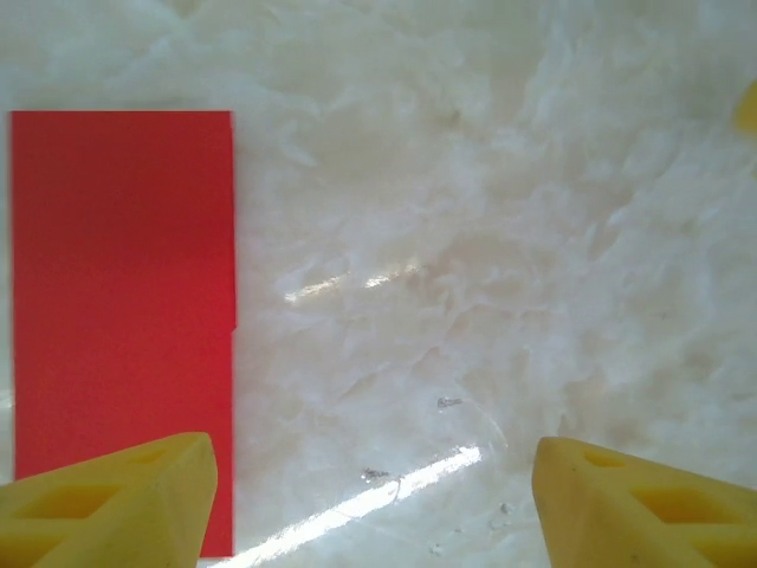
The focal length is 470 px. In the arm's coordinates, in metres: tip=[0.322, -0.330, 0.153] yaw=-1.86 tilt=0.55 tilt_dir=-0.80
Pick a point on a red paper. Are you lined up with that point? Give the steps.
Red paper: at (124, 302)
Spot straight below the gripper: (290, 362)
Error right in the image ≈ -0.075 m
Error up in the image ≈ 0.029 m
Image right, in the arm's axes = (cos(yaw), sin(yaw)) = (cos(-1.86), sin(-1.86)) = (-0.285, -0.958)
Image up, in the arm's axes = (-sin(yaw), cos(yaw)) = (0.958, -0.285)
Move = error right × image right + error up × image up = -0.075 × (-0.285, -0.958) + 0.029 × (0.958, -0.285) = (0.049, 0.064) m
Goal = tip + move = (0.322, -0.330) + (0.049, 0.064) = (0.371, -0.266) m
Length of the move = √(0.049² + 0.064²) = 0.081 m
Lined up (within 0.02 m)? 0.081 ≥ 0.02, so no
